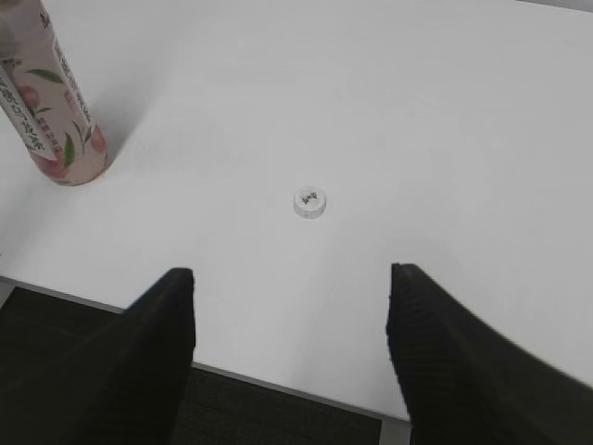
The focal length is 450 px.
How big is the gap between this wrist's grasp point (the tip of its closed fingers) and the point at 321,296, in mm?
262

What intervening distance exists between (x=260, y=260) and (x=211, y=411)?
32.83 inches

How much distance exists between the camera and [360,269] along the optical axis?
0.39m

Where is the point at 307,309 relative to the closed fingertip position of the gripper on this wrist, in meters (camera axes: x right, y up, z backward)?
(0.008, -0.059, -0.250)

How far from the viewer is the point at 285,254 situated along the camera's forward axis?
40.1 cm

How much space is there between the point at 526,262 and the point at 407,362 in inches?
13.43

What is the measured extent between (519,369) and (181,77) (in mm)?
533

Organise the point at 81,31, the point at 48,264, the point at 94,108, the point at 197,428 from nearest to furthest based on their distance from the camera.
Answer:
the point at 48,264 → the point at 94,108 → the point at 81,31 → the point at 197,428

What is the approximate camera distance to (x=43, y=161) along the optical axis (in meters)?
0.41

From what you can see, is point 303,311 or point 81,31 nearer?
point 303,311

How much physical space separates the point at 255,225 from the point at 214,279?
63 mm

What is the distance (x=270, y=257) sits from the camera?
39.9 centimetres

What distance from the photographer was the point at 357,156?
472mm

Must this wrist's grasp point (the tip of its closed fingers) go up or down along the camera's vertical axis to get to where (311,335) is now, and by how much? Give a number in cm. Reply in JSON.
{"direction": "down", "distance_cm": 7.6}

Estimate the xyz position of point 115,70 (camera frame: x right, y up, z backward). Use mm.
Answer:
(-219, 162, -548)

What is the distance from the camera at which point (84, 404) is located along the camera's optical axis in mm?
64

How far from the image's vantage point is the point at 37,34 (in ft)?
1.09

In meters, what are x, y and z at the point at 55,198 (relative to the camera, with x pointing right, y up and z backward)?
(-0.231, 0.007, -0.435)

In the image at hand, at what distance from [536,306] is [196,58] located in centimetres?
45.7

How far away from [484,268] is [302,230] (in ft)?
0.53

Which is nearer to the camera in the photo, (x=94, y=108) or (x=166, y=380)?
(x=166, y=380)

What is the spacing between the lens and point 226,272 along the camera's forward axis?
0.39 metres

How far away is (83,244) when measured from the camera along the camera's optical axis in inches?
15.96

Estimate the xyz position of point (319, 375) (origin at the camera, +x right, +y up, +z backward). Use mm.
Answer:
(15, -127, -340)

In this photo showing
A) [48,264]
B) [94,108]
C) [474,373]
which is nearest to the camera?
[474,373]

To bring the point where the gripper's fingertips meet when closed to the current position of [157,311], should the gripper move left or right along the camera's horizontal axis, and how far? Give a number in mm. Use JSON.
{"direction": "left", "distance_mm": 27}

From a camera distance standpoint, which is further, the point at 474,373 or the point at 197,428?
the point at 197,428
